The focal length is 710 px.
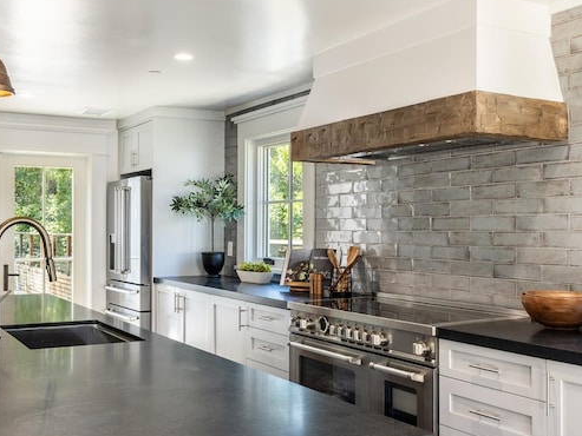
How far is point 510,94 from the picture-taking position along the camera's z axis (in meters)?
2.99

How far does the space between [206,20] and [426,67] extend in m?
1.07

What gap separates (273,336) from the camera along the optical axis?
407 cm

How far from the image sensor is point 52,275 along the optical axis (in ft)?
8.05

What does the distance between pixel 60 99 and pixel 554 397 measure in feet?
14.1

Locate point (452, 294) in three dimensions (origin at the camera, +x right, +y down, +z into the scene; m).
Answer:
(0.82, 0.38, 3.61)

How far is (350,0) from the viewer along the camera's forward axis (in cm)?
312

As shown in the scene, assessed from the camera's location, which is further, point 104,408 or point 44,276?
point 44,276

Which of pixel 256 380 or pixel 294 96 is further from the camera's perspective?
pixel 294 96

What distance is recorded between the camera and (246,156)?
569 cm

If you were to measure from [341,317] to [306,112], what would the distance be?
4.05 ft

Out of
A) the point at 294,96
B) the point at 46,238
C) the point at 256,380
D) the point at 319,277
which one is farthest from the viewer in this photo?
the point at 294,96

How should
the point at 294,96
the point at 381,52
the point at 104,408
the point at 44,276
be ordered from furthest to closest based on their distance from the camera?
the point at 44,276 > the point at 294,96 > the point at 381,52 > the point at 104,408

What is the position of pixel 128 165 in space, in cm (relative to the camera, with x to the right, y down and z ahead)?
(-146, -47, 631)

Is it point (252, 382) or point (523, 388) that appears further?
point (523, 388)

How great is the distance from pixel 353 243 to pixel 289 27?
1439 millimetres

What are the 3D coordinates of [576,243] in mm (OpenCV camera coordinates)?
(1209, 108, 3041)

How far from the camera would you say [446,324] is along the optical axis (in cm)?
292

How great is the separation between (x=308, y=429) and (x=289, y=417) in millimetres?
88

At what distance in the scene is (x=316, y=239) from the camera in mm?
4732

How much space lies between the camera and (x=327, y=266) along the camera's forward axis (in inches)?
171

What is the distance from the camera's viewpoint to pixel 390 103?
337 cm

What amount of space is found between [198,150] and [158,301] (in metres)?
1.31
